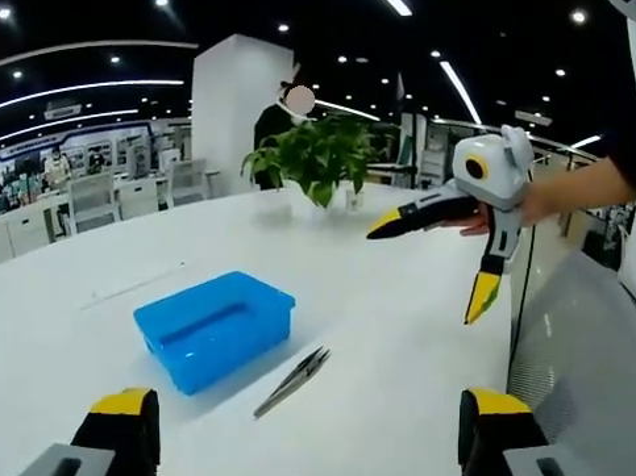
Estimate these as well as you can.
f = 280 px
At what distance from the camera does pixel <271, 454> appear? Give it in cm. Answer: Roughly 17.2 cm.
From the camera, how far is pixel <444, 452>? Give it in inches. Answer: Approximately 6.6 in.
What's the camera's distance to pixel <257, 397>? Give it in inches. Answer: It's roughly 9.1 in from the lens.
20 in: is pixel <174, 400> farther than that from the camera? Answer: no
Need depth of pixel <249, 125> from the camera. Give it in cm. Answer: Its depth is about 317.2 cm.
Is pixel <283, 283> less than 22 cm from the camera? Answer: no
